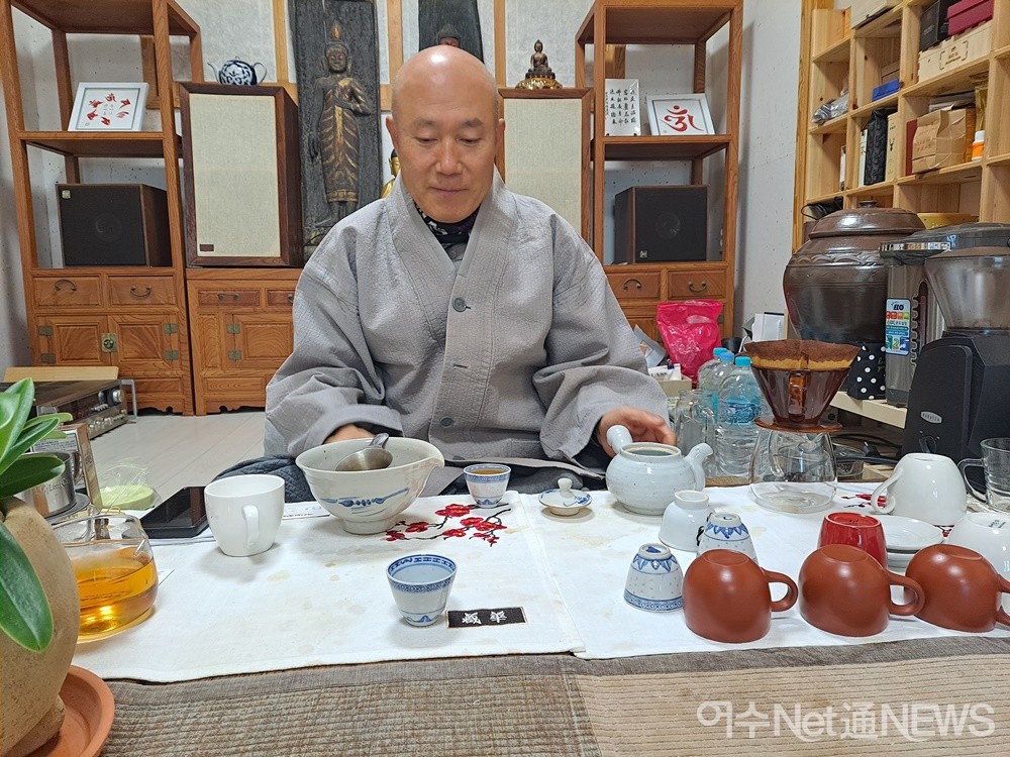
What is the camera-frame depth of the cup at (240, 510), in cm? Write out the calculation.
Edges: (244, 474), (244, 557)
Physical size across the view ≈ 9.0 cm
Apparent size = 557 - 474 = 83 px
Focal length ≈ 700 px
Distance = focal length × physical size / apparent size = 700 × 9.0 / 83 = 75.9 cm
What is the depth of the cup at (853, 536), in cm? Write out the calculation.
Edges: (819, 530), (886, 550)
Physical size across the view ≈ 7.1 cm
Apparent size = √((886 - 819)² + (550 - 530)²) = 70 px
Distance = focal length × physical size / apparent size = 700 × 7.1 / 70 = 71.0 cm
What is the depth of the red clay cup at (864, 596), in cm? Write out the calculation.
Edges: (798, 592), (923, 592)
Physical size across the view ≈ 10.6 cm
Apparent size = 923 - 798 = 125 px
Distance = focal length × physical size / apparent size = 700 × 10.6 / 125 = 59.4 cm
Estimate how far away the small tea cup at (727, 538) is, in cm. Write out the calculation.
Edges: (697, 551), (755, 552)
Physical size across the view ≈ 6.0 cm
Apparent size = √((755 - 697)² + (552 - 551)²) = 58 px
Distance = focal length × physical size / apparent size = 700 × 6.0 / 58 = 72.4 cm
